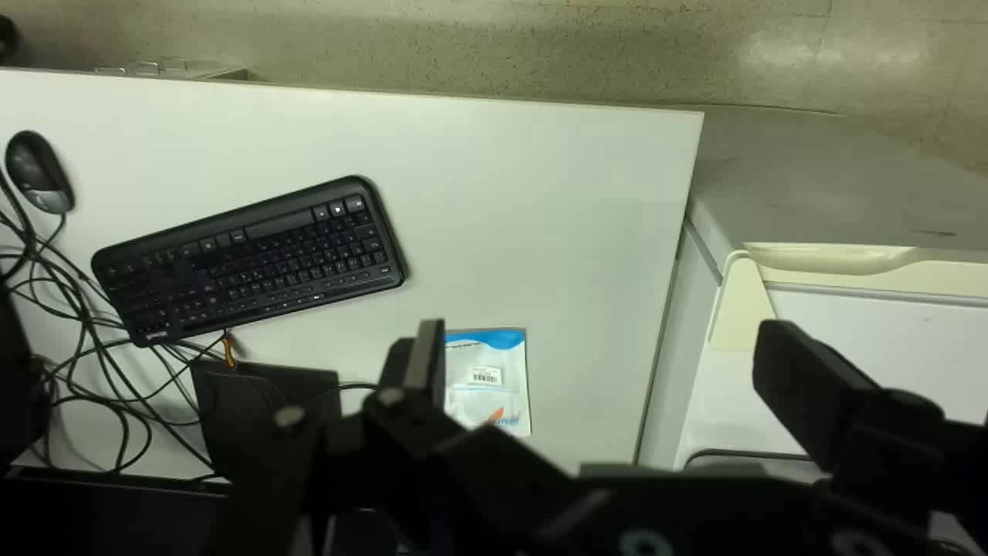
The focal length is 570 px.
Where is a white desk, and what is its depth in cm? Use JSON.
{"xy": [556, 231], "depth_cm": 75.6}
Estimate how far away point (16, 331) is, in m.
0.92
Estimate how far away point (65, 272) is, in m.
0.87
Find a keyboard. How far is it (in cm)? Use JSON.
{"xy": [255, 258], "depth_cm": 80.2}
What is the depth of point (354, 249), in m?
0.78
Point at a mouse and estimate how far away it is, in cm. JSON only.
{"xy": [38, 171], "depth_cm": 77.5}
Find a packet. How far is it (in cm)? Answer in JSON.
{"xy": [485, 378], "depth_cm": 87.2}
